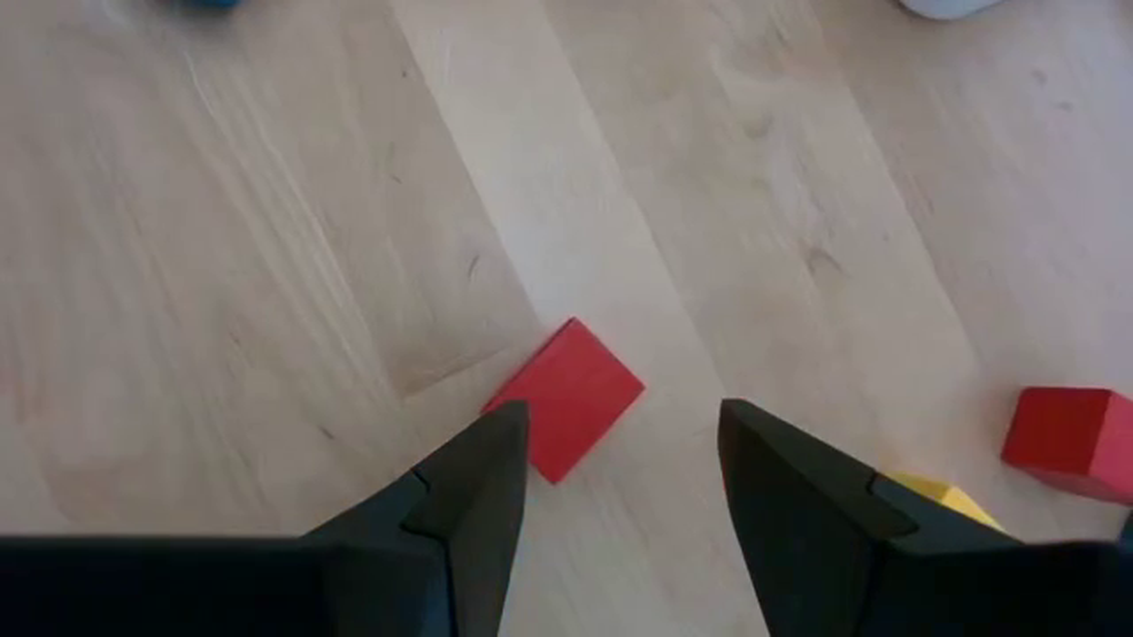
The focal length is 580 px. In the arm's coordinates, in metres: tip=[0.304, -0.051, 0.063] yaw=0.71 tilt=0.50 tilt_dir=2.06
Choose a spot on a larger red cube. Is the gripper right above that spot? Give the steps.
Larger red cube: at (1068, 445)
Spot straight below the gripper: (584, 412)
Error right in the image ≈ 0.164 m
Error up in the image ≈ -0.010 m
Image right, in the arm's axes = (cos(yaw), sin(yaw)) = (cos(0.71), sin(0.71)) = (0.758, 0.652)
Image up, in the arm's axes = (-sin(yaw), cos(yaw)) = (-0.652, 0.758)
Move = error right × image right + error up × image up = 0.164 × (0.758, 0.652) + (-0.010) × (-0.652, 0.758) = (0.131, 0.099) m
Target = tip + move = (0.304, -0.051) + (0.131, 0.099) = (0.435, 0.048) m
Distance to move = √(0.131² + 0.099²) = 0.164 m
Lined up (within 0.02 m)? 0.164 ≥ 0.02, so no
